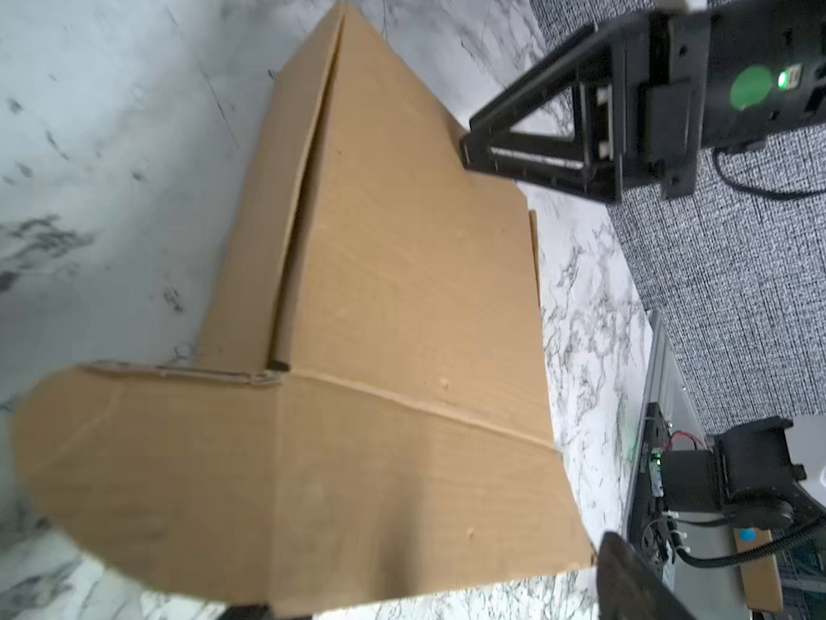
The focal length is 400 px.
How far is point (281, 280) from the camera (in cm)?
11.1
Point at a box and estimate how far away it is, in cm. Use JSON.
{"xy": [391, 331], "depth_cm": 13.3}
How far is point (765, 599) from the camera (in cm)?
70.0
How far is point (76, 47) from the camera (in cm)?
12.9
